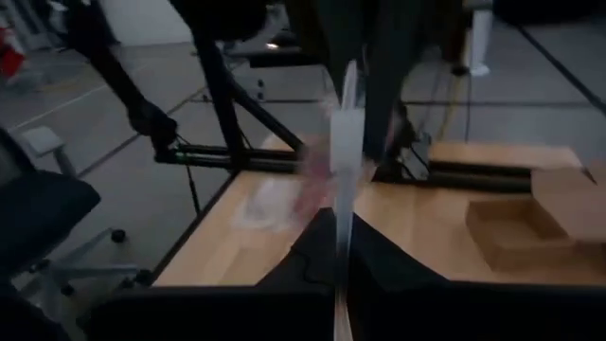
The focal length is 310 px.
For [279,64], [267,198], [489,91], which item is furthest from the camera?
[489,91]

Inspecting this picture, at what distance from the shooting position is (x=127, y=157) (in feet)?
7.801

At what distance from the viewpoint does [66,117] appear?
324.3 cm

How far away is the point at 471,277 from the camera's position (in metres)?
0.465

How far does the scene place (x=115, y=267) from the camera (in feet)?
4.354

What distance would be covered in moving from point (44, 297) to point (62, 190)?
453mm

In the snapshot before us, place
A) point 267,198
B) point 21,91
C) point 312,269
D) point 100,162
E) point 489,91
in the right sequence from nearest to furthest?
point 312,269 → point 267,198 → point 100,162 → point 489,91 → point 21,91

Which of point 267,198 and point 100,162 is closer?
point 267,198

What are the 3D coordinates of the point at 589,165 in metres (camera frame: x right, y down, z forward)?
(0.497, -0.011, 0.532)

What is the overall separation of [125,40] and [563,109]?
540.2 cm

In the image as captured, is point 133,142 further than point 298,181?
Yes

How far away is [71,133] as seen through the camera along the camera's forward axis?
289.9 cm

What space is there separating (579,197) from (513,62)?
312.2cm

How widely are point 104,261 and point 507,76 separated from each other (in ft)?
10.861

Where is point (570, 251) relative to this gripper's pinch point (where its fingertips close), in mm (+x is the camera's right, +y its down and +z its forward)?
(377, 98, 336)

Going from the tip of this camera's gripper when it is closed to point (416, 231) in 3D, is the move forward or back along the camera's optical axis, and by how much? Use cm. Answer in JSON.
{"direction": "forward", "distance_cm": 44.1}

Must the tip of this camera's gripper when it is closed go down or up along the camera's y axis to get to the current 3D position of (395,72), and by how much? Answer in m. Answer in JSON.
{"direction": "up", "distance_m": 0.051}

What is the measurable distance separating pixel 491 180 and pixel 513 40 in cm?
374.6

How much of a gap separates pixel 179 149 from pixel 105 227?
1.196 m

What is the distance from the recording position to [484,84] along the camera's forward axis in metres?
2.649

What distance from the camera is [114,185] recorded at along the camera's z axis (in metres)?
2.064

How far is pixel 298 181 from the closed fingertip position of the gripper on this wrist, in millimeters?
606

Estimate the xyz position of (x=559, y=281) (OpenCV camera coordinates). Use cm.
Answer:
(36.8, 16.0, 44.1)

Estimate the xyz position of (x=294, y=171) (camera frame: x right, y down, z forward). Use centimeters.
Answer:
(-2.7, 0.0, 74.1)

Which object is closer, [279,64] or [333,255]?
[333,255]

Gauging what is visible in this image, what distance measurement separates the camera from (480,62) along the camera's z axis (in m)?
2.755

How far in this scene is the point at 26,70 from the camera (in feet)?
13.459
